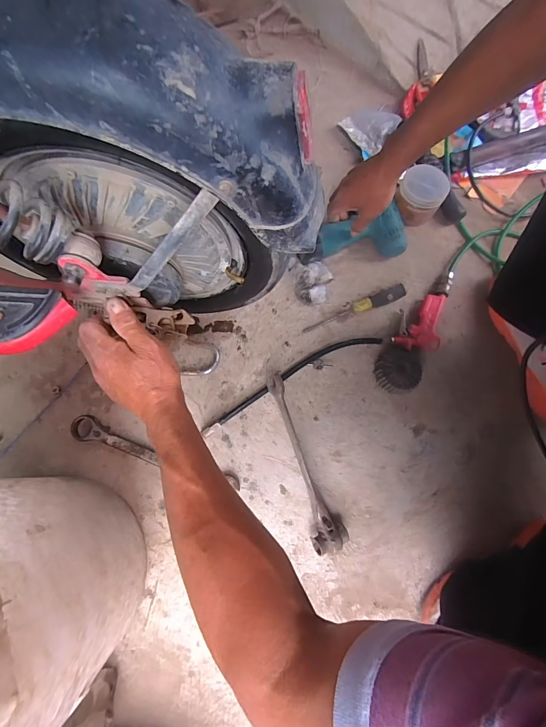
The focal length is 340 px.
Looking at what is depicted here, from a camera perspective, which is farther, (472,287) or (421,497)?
(472,287)

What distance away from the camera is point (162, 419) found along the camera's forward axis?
33.2 cm

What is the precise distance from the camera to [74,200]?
31.1 cm

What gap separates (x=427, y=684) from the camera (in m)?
0.161

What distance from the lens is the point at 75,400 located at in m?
0.567

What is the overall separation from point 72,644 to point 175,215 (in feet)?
1.317

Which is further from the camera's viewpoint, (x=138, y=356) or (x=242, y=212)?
(x=138, y=356)

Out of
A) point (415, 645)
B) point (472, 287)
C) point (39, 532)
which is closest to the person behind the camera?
point (415, 645)

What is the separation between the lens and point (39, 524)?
327 mm

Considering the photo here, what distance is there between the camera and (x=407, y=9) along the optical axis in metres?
0.792

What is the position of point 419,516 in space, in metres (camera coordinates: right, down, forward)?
(0.231, 0.243, 0.541)

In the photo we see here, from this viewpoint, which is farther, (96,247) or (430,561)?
(430,561)

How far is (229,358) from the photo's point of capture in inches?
23.22

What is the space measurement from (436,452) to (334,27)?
3.055 feet

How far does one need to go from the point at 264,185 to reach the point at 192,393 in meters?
0.388

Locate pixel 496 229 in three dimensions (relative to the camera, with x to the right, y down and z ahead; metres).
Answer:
(0.440, -0.263, 0.673)

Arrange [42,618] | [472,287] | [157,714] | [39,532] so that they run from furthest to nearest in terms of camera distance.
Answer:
1. [472,287]
2. [157,714]
3. [39,532]
4. [42,618]

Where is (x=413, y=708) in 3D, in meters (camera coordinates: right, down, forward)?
(0.064, 0.158, 0.156)

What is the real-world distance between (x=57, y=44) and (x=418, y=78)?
86.5 cm

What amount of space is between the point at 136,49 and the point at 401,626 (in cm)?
36.5

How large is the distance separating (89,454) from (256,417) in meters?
0.264

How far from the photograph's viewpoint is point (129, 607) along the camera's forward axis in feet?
1.431

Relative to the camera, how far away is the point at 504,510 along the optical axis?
595 mm
